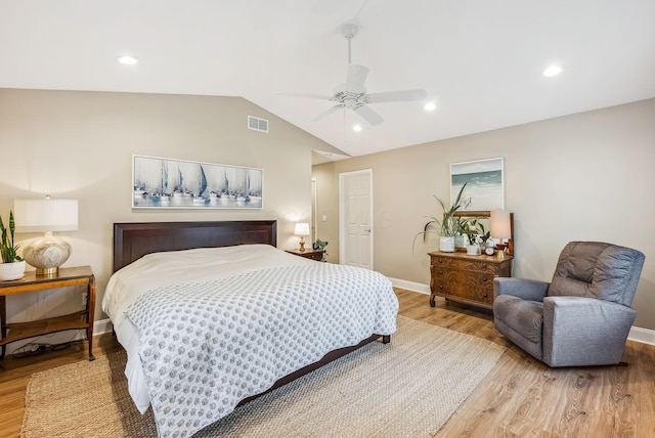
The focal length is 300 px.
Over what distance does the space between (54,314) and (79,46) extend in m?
2.54

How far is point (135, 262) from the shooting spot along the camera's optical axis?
128 inches

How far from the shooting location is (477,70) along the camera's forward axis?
2924mm

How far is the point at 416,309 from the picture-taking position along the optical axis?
407cm

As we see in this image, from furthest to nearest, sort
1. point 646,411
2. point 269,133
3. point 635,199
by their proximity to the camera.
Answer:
1. point 269,133
2. point 635,199
3. point 646,411

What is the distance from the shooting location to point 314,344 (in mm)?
2295

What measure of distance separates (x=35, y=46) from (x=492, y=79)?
3.89 meters

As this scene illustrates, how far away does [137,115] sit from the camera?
3.46 metres

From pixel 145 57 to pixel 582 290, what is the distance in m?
4.43

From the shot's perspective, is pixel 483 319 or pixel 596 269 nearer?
pixel 596 269

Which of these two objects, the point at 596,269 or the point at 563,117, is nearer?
the point at 596,269

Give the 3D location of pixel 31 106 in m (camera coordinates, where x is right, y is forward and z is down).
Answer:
(-2.85, 2.91, -1.08)

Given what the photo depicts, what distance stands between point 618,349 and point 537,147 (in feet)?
7.60

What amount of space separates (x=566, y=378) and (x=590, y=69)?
267 cm

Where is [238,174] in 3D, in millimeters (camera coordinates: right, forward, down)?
(-1246, 4250, -626)

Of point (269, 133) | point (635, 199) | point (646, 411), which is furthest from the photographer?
point (269, 133)

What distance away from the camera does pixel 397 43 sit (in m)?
2.69

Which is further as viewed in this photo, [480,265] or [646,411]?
[480,265]

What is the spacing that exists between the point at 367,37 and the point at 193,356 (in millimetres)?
2785

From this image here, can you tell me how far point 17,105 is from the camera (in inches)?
112

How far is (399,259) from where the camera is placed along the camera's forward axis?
5.23m

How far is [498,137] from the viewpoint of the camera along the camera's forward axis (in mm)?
4055

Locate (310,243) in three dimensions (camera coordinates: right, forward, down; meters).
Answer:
(-0.29, 5.21, 0.41)
